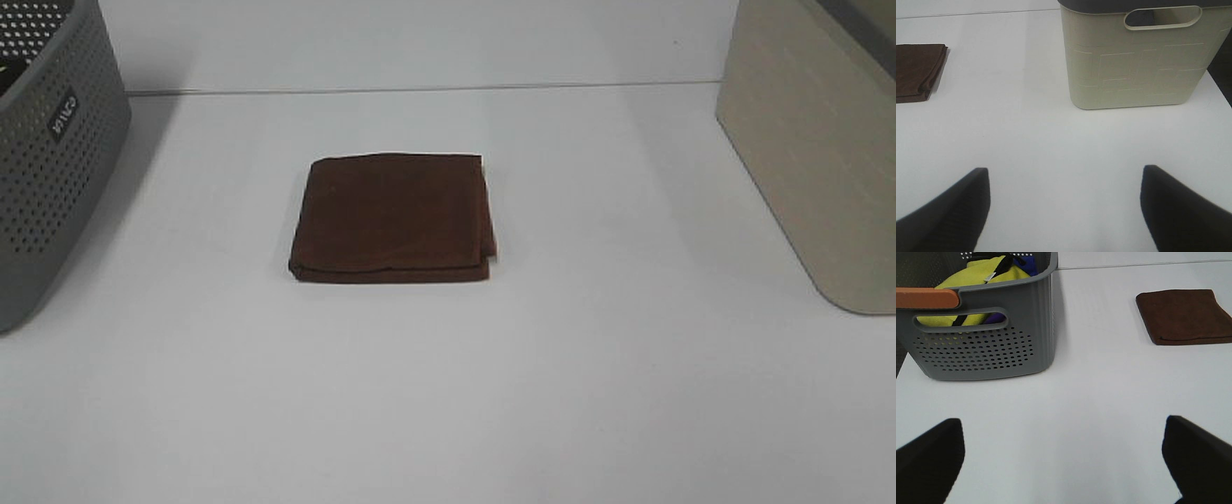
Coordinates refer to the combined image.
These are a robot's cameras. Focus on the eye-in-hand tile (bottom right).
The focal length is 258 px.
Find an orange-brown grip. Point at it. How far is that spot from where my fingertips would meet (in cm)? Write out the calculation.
Where the fingertips would meet: at (1063, 434), depth ~ 12.1 cm
Orange-brown grip: at (927, 298), depth ~ 28.3 cm
Ahead = object depth - fingertip depth = 28.3 - 12.1 = 16.2 cm
Right of the fingertips ~ -14.6 cm
Down from the fingertips ~ -10.5 cm
Distance = sqrt(ahead**2 + right**2 + down**2) = sqrt(16.2**2 + (-14.6)**2 + (-10.5)**2) = 24.2 cm
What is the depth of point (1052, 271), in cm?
30.9
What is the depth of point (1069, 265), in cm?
66.1
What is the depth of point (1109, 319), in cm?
52.5
